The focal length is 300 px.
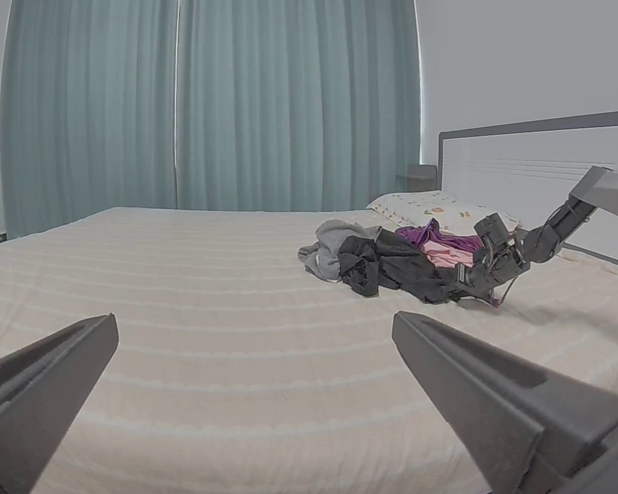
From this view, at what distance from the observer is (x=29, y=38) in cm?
133.6

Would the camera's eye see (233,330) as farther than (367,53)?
No

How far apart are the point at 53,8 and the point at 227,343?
2773 millimetres

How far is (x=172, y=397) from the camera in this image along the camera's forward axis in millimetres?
369

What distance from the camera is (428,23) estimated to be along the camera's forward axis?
5.206ft

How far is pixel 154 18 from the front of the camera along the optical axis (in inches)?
58.39

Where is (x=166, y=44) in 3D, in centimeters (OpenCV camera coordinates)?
(-94.0, -133.6, 156.1)

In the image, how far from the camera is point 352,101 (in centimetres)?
186.1

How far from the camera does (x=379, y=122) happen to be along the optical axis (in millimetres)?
1933

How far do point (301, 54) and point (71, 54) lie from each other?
1.74 m

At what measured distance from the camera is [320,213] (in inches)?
66.43

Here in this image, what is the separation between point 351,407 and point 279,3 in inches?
85.99

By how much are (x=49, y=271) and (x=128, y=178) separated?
4.661 feet

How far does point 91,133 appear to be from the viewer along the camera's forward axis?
1.68 m

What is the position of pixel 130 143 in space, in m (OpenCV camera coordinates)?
(-1.216, -0.672, 1.741)

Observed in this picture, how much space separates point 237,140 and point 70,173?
51.79 inches

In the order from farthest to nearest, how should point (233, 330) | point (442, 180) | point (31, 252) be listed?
1. point (442, 180)
2. point (31, 252)
3. point (233, 330)

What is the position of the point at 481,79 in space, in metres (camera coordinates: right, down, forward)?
(0.897, -0.771, 1.262)

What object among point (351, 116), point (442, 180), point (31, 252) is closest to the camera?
point (31, 252)

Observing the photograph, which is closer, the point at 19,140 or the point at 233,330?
the point at 233,330

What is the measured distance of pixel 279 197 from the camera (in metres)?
1.99

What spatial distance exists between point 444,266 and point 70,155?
238.4 cm

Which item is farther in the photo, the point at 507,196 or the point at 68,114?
the point at 68,114
